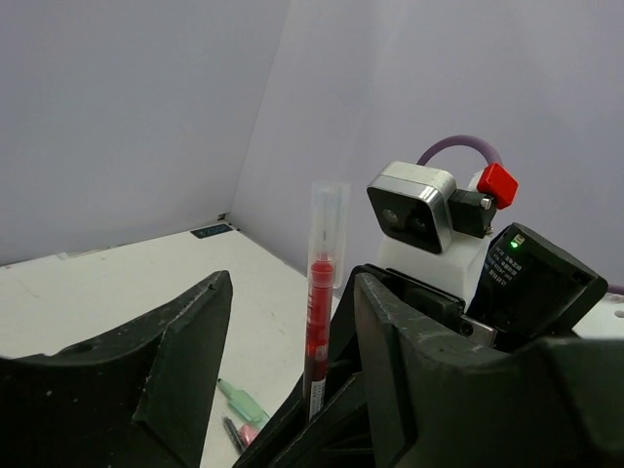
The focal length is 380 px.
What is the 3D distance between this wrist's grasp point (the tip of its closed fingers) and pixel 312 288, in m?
0.009

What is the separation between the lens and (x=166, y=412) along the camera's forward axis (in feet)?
0.211

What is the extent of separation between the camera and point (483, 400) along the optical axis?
34mm

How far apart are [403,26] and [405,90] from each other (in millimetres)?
109

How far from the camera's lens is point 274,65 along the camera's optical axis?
0.838 m

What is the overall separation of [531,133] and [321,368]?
61.6cm

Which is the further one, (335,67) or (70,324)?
(335,67)

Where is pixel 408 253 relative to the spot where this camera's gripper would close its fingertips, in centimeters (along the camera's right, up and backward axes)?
(6.3, 0.8, -6.5)

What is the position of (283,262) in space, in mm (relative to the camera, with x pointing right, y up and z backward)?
(-48, -56, -858)

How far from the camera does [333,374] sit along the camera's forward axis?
0.183 meters

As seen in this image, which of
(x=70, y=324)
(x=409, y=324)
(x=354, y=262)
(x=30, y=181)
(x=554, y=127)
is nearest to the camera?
(x=409, y=324)

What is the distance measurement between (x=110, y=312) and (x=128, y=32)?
1.356ft

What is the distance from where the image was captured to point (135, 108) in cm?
62.9

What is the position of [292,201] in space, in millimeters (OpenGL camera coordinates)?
(-29, 84, -886)

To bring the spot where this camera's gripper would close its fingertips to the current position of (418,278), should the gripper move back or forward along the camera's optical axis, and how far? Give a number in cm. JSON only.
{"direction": "forward", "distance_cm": 6.0}

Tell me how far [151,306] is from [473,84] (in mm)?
642

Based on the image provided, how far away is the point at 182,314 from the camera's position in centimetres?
9.9

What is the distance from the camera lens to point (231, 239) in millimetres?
871

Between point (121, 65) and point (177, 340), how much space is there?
618 mm

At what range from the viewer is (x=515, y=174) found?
0.636 metres

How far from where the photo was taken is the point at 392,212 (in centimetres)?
20.2

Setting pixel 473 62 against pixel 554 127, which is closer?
pixel 554 127

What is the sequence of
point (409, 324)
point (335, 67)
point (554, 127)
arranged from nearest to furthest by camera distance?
point (409, 324), point (554, 127), point (335, 67)

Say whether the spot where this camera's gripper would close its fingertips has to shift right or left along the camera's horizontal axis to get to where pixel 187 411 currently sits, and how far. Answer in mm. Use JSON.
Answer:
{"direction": "left", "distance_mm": 18}

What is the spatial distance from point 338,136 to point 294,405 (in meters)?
0.684

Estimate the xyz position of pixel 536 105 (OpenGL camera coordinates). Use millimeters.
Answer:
(367, 208, -599)

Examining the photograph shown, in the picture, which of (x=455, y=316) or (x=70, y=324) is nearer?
(x=455, y=316)
